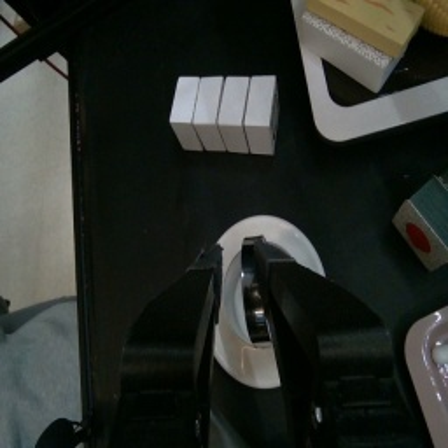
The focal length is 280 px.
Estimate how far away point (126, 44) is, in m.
0.367
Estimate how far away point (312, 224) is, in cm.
23.3
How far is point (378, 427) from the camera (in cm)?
6.4
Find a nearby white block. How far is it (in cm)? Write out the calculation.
Pixel: (224, 114)
Edges: (219, 114), (242, 115)
Size in the image = sqrt((242 - 219)^2 + (115 - 114)^2) = 23 px
Physical size: about 2.0 cm
Depth = focal length * physical size / size in the image = 280 * 2.0 / 23 = 24.3 cm
